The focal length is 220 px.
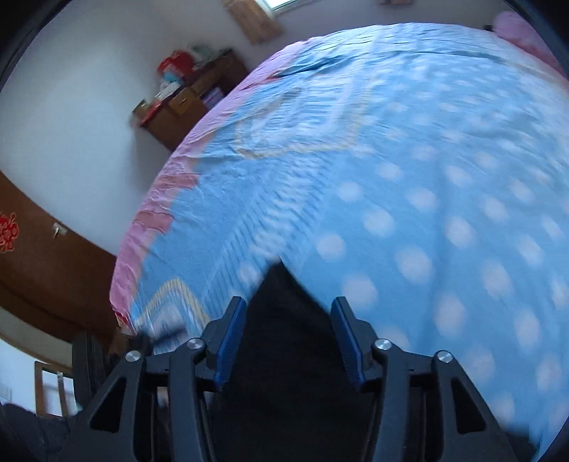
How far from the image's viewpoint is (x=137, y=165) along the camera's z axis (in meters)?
1.67

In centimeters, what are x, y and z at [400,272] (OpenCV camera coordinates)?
(9.9, 2.4, 17.1)

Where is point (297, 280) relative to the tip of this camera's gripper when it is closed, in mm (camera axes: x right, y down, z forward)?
(10, 0, 91)

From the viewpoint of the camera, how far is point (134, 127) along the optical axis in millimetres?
1541

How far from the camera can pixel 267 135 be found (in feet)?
1.29

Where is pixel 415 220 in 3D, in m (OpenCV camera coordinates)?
(0.124, -0.023, 0.183)

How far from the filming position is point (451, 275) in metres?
0.14

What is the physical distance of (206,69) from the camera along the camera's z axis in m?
1.49

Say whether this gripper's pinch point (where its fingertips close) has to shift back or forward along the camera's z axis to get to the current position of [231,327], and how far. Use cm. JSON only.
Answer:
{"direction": "back", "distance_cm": 3.9}

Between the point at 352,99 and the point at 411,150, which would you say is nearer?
the point at 411,150

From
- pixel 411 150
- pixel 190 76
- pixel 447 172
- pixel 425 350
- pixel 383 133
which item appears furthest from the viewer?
pixel 190 76

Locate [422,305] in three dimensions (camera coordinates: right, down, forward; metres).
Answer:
(0.111, 0.049, 0.149)

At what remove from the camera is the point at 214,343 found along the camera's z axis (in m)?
0.08

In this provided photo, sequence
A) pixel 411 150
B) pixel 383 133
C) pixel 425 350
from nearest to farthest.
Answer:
pixel 425 350, pixel 411 150, pixel 383 133

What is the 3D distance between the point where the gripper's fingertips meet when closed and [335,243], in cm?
10.9

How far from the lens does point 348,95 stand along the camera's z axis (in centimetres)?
33.3

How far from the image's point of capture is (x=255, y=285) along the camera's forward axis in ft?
0.80

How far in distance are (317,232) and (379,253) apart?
2.87 inches

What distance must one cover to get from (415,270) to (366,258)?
48 millimetres

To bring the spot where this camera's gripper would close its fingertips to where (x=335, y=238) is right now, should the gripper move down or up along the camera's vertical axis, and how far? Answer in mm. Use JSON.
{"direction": "up", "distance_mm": 43}

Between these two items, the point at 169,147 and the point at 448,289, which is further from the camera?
the point at 169,147

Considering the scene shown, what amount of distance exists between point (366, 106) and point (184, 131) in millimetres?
1746

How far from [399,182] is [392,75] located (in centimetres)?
30.7

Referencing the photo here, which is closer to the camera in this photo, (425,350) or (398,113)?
(425,350)

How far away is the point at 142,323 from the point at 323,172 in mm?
435

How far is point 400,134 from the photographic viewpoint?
0.23 meters

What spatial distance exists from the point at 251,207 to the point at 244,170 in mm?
102
